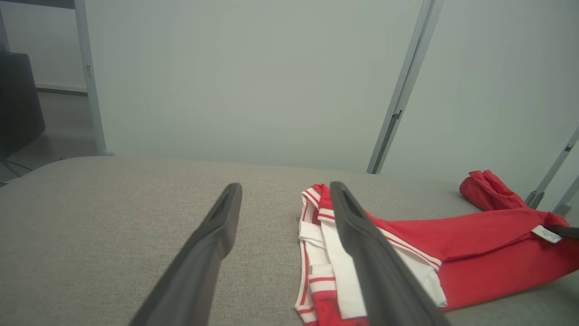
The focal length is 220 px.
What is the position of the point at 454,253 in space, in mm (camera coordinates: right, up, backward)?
(223, -109, -293)

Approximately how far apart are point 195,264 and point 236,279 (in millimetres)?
190

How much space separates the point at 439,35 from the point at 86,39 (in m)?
1.067

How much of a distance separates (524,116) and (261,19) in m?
1.117

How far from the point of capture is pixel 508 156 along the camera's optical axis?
0.968m

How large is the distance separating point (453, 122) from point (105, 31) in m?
1.205

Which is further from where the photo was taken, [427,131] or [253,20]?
[427,131]

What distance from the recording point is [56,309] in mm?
178

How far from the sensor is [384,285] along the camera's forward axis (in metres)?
0.060

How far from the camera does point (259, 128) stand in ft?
2.494

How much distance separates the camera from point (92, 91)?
2.065 feet

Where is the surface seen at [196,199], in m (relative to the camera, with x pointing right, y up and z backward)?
(-0.143, -0.041, -0.340)

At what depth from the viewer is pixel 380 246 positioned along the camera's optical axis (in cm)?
7.0

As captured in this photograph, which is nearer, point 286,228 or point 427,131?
point 286,228

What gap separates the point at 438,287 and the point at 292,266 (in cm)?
17.0

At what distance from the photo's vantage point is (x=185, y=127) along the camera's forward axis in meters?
0.718

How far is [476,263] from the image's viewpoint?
29.8 cm

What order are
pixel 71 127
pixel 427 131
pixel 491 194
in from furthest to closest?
pixel 71 127 → pixel 427 131 → pixel 491 194

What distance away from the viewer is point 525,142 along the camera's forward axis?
0.940 m

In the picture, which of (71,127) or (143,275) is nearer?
(143,275)

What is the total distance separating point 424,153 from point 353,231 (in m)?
1.009

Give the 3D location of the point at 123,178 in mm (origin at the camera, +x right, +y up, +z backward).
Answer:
(-279, -8, -364)

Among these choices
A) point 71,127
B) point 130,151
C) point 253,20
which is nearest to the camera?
point 253,20
